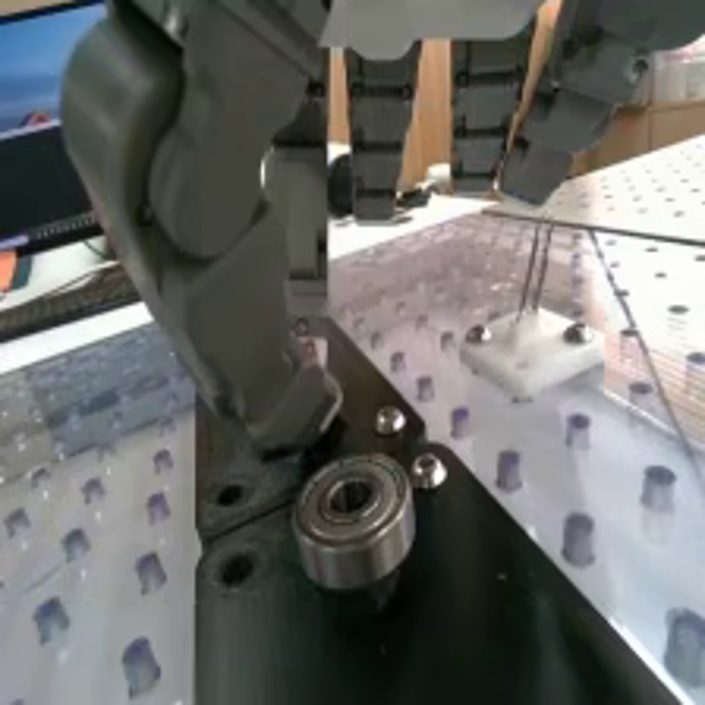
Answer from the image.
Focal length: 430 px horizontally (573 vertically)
Report the depth value at the black plate at column 470, row 631. Use a full sentence.
Answer: The distance between the lens and the black plate at column 470, row 631 is 76 millimetres.
Which is closer: the bearing at column 357, row 524, the white block at column 533, row 354? Use a full sentence.
Answer: Between the bearing at column 357, row 524 and the white block at column 533, row 354, the one that comes first in depth is the bearing.
Find the real distance, not the image one, between the black plate at column 470, row 631 and the white block at column 533, row 354. Use a full sentence.
Answer: The black plate at column 470, row 631 and the white block at column 533, row 354 are 95 millimetres apart.
Would the bearing at column 357, row 524 make it through a 40 millimetres-wide passage? (Y/N)
Answer: Y
